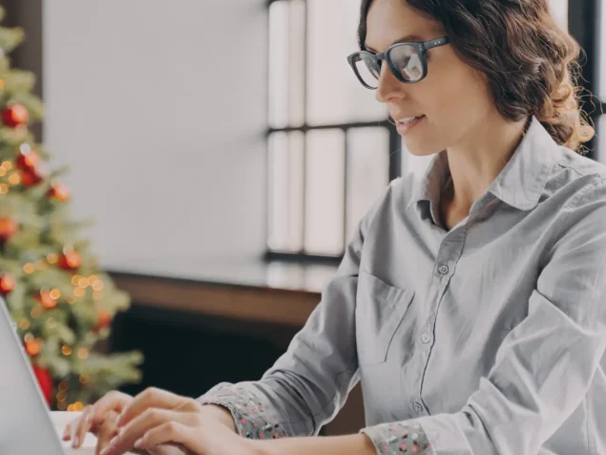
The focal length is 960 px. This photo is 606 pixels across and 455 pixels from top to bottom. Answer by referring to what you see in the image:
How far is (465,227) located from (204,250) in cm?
280

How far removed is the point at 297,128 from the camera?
405 centimetres

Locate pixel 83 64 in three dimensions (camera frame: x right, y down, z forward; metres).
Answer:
(-0.82, -0.61, 3.59)

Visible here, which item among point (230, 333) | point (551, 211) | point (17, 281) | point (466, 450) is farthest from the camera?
point (230, 333)

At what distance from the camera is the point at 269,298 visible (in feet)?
10.1

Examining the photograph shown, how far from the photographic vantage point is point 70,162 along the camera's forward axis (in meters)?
3.54

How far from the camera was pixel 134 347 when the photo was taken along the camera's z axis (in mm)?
3587

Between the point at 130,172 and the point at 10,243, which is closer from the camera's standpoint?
the point at 10,243

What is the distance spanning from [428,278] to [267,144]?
2917 millimetres

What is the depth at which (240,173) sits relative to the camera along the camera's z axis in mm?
4114

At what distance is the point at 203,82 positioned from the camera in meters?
3.99

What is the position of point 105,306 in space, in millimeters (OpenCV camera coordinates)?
(-617, 246, 2997)

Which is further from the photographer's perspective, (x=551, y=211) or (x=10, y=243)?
(x=10, y=243)

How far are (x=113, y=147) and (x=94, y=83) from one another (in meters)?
0.25

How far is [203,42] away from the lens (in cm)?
399

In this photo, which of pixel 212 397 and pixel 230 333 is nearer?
pixel 212 397

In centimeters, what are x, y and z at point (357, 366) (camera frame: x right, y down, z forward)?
(8, 21, 145)

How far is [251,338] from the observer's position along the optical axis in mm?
3209

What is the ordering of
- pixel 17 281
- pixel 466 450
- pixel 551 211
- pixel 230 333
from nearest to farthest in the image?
pixel 466 450 → pixel 551 211 → pixel 17 281 → pixel 230 333

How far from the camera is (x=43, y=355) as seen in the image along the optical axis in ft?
9.16

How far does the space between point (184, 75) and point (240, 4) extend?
416mm

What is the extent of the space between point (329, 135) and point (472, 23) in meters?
2.66

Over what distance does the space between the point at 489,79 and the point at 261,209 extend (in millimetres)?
2944
